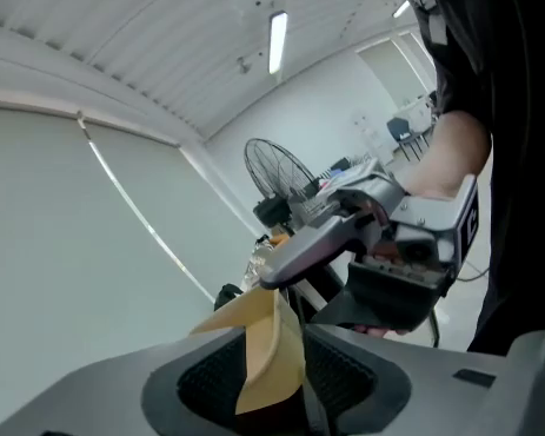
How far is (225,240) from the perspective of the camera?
1.90 metres

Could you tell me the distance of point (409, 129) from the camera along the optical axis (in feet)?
8.71

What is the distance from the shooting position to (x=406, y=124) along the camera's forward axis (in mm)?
2618

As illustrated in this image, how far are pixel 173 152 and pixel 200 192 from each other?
2.374 feet

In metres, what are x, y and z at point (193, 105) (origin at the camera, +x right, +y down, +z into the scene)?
(-1.188, -1.735, 2.394)

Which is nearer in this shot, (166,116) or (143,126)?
(143,126)

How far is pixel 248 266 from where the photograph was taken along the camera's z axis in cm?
196.8

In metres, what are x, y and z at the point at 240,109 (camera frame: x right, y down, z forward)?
(-0.614, -2.129, 3.208)

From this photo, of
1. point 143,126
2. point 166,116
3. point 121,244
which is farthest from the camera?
point 166,116

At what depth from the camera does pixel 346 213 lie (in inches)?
6.24

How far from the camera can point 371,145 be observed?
11.169 ft

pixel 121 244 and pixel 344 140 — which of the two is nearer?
pixel 121 244

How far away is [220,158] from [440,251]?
374.9 centimetres

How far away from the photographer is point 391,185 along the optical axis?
0.465 ft

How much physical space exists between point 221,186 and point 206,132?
140.2 centimetres

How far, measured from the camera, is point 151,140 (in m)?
1.79

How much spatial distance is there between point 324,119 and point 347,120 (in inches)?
19.81

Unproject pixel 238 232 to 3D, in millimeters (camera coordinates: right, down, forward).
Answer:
(-469, 198, 2403)

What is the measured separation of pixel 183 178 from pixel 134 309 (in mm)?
1682

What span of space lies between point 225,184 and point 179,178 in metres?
0.88

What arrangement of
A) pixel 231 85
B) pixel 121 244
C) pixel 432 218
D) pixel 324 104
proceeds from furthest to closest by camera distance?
pixel 324 104, pixel 231 85, pixel 121 244, pixel 432 218

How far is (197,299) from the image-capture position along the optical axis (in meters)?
0.99

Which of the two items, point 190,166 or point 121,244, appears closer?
point 121,244
